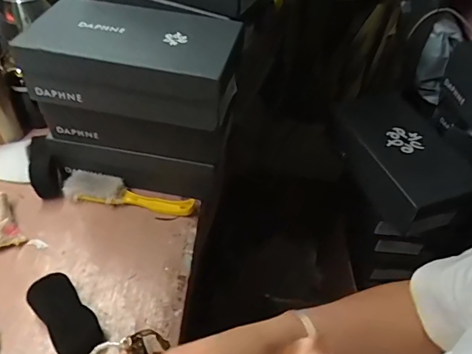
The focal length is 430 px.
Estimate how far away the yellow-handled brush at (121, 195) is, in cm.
74.9
